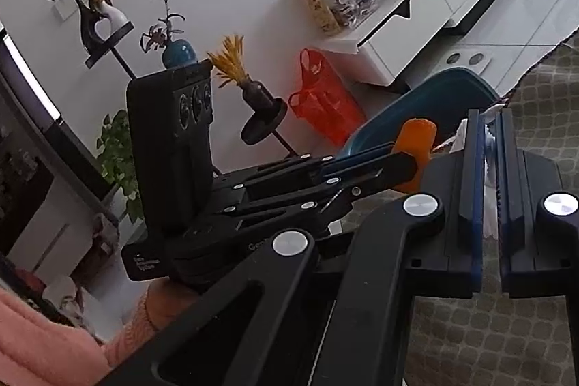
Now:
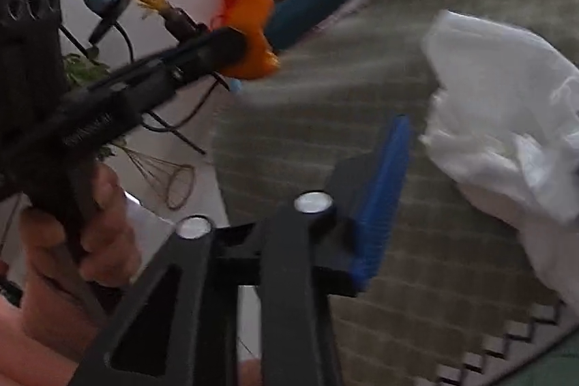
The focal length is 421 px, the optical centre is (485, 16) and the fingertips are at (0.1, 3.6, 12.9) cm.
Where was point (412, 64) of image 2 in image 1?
[542, 181]
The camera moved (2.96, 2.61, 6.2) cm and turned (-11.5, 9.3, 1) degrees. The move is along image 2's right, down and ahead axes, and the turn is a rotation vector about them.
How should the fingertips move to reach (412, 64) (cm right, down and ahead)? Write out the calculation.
Match in image 1: (542, 181)
Lens distortion: too large to triangulate
Depth ≈ 19.2 cm
Right of the camera = (x - centre x) · depth / focal length = (412 - 485) · 19.2 / 421 = -3.3 cm
Down from the camera = (y - centre y) · depth / focal length = (64 - 16) · 19.2 / 421 = 2.2 cm
From the fingertips = (right, down, depth) - fingertips = (-3.3, 2.2, 19.2) - (0.1, 3.6, 12.9) = (-3.4, -1.4, 6.3) cm
Would closing now pinch that exact spot? no
